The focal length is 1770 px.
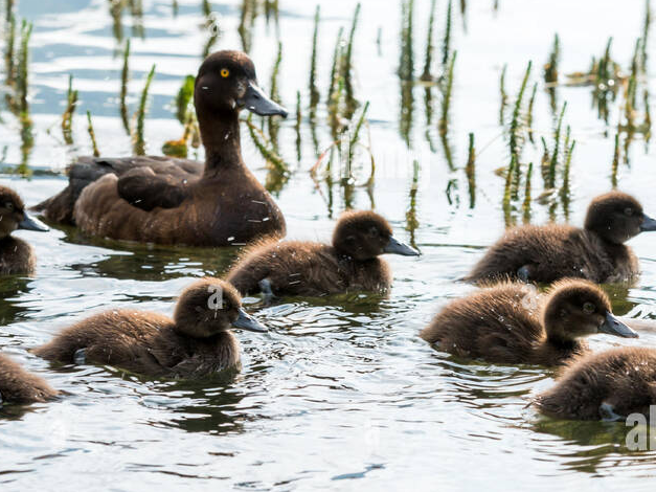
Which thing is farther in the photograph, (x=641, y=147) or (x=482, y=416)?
(x=641, y=147)

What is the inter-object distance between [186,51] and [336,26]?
142 centimetres

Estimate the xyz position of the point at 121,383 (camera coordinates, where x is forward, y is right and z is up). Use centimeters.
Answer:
(735, -85, -57)

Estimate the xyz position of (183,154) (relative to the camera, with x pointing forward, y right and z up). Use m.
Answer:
(11.61, -0.95, 0.60)

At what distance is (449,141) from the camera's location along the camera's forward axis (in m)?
11.7

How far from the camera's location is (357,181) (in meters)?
10.9

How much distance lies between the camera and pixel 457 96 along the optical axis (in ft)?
42.0

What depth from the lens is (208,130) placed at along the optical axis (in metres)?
10.1

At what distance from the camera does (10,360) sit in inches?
281

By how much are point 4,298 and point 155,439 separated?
2.35 meters

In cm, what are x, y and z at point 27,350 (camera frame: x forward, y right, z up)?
(774, -131, -45)

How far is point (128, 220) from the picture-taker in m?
9.85

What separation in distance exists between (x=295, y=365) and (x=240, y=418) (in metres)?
0.76

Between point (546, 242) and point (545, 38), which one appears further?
point (545, 38)

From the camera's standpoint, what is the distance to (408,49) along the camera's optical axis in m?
12.7

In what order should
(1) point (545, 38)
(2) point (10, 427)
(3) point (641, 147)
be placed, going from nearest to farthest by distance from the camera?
1. (2) point (10, 427)
2. (3) point (641, 147)
3. (1) point (545, 38)

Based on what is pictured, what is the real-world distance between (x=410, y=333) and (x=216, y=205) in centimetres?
198

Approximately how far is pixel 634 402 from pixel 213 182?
3.62m

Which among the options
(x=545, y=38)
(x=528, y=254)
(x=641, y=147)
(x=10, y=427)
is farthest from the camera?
(x=545, y=38)

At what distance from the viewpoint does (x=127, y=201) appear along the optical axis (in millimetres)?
9865

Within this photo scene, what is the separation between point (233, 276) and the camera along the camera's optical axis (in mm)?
8785

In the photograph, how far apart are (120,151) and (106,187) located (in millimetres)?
1613

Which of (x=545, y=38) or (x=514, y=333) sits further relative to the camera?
(x=545, y=38)
